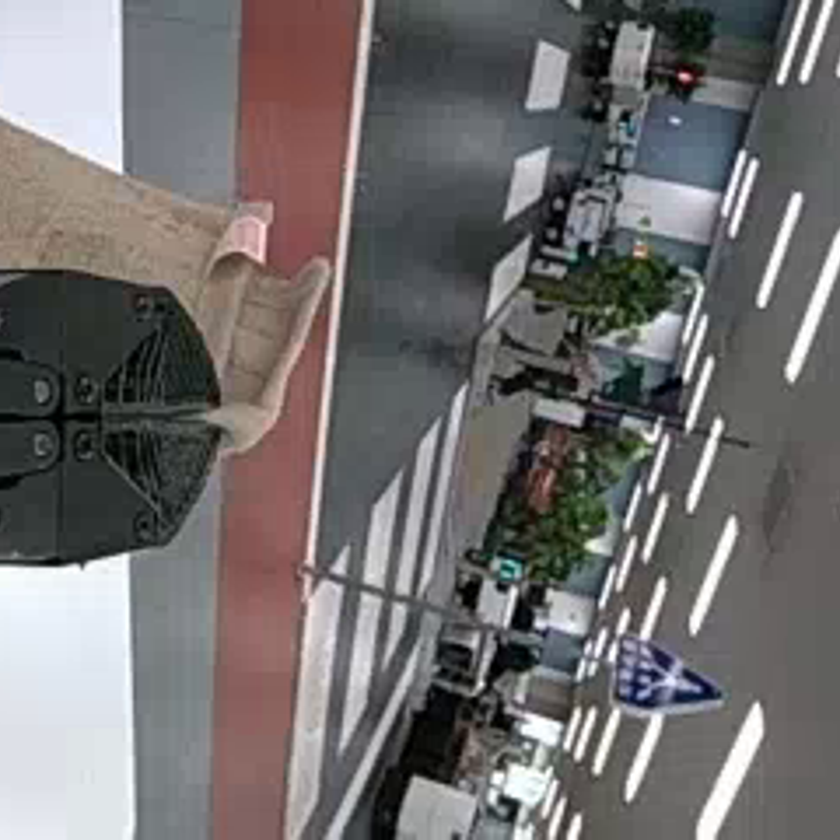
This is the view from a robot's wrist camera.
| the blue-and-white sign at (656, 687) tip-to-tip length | 45 cm |
